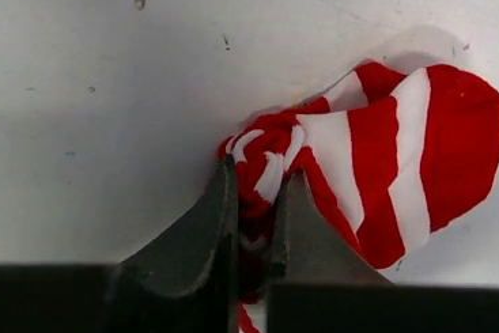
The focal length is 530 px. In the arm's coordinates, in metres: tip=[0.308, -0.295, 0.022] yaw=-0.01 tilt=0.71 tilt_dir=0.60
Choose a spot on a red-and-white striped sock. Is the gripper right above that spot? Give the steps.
Red-and-white striped sock: at (400, 156)
Spot straight below the gripper: (244, 154)
Gap right in the picture ≈ 0.049 m
Gap up in the picture ≈ -0.010 m
Picture right, in the arm's axes = (cos(yaw), sin(yaw)) = (cos(-0.01), sin(-0.01)) = (1.000, -0.010)
Picture up, in the arm's axes = (-sin(yaw), cos(yaw)) = (0.010, 1.000)
Move = gap right × picture right + gap up × picture up = 0.049 × (1.000, -0.010) + (-0.010) × (0.010, 1.000) = (0.049, -0.010) m
Goal = tip + move = (0.308, -0.295) + (0.049, -0.010) = (0.357, -0.305) m
Length of the move = √(0.049² + (-0.010)²) = 0.050 m
Lined up (within 0.02 m)? 0.050 ≥ 0.02, so no
